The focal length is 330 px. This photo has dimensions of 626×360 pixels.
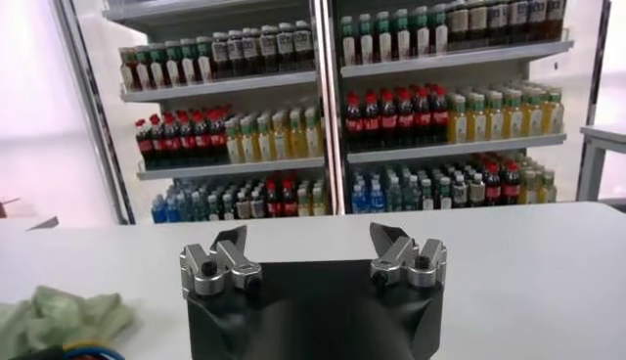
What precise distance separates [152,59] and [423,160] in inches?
53.43

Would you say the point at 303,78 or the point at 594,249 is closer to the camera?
the point at 594,249

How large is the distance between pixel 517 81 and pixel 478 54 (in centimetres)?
44.7

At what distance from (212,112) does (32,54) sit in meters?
1.48

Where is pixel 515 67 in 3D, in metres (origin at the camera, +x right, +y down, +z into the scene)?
(0.976, -0.568, 1.576)

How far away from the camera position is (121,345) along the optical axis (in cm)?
34.7

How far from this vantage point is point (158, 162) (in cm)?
154.2

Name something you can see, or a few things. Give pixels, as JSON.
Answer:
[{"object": "shirt", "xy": [59, 318]}]

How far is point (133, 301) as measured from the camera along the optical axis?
41.9 cm

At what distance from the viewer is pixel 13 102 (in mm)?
2177

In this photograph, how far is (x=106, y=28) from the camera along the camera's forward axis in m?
2.10

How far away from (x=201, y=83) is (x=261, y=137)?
1.179 feet

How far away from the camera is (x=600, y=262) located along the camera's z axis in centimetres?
40.1

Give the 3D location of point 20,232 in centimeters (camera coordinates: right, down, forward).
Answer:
(-64.2, 10.4, 69.6)

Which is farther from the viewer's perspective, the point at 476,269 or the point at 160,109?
the point at 160,109

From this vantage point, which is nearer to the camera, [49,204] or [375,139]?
[375,139]

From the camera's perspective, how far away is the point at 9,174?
233.1 cm

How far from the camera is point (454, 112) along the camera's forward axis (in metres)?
1.34
